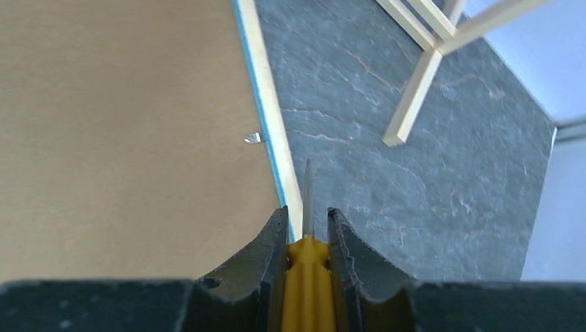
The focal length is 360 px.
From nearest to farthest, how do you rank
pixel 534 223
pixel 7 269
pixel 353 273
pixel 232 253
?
pixel 353 273 < pixel 7 269 < pixel 232 253 < pixel 534 223

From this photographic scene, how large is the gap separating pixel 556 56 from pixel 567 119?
4.70 inches

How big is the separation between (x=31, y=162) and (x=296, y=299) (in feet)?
0.690

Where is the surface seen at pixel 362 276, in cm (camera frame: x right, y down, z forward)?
(1.5, 2.4, 7.7)

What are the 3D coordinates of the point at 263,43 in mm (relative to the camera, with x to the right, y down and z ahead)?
(-24, -103, 305)

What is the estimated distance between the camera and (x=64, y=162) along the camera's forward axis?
0.232m

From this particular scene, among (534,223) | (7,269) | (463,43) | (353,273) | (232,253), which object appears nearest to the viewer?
(353,273)

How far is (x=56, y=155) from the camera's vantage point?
23.1 centimetres

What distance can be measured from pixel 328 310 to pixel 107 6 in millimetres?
263

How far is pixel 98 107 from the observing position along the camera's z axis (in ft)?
0.805

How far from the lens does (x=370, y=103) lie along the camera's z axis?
36.2cm

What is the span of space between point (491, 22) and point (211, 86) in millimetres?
268

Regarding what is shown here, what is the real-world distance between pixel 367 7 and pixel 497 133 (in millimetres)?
237

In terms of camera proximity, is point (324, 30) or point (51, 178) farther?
point (324, 30)

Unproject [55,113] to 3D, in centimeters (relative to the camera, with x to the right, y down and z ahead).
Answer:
(-15.0, -3.3, 23.4)

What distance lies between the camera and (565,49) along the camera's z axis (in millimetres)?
451

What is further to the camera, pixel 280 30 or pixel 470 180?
pixel 470 180

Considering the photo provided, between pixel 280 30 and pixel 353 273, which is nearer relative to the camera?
pixel 353 273

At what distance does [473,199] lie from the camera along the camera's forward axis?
0.412m

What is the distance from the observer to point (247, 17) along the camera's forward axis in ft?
0.989

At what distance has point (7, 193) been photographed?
0.714 feet

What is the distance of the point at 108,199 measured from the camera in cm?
24.0

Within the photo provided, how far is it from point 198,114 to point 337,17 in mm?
181
